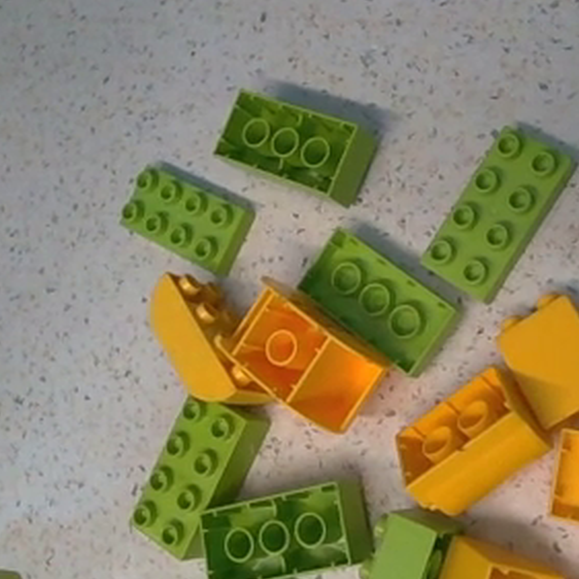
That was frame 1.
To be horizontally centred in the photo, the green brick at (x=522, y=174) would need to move left.
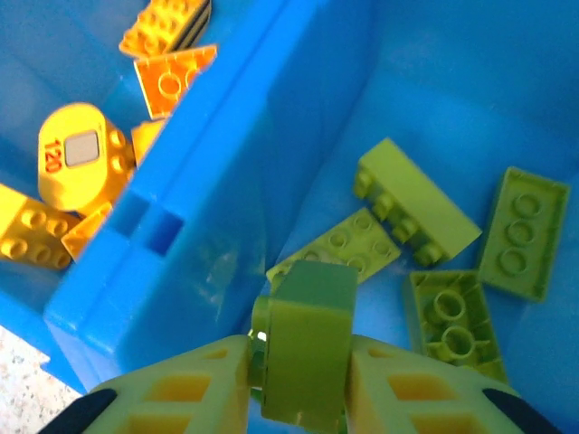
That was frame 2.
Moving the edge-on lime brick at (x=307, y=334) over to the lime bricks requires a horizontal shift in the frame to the right.
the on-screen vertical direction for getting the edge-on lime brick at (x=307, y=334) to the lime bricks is up
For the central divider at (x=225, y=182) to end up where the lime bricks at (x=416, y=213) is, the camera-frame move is 7.7 centimeters to the right, 0.7 centimeters down and 6.7 centimeters forward.
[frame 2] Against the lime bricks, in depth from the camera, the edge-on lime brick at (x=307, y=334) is closer.
